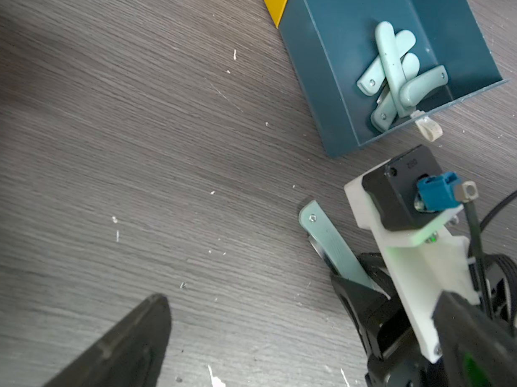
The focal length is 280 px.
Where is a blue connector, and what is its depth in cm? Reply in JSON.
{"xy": [437, 192], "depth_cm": 13.3}
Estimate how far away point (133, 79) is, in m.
0.23
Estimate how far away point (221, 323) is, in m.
0.21
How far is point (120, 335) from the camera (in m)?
0.07
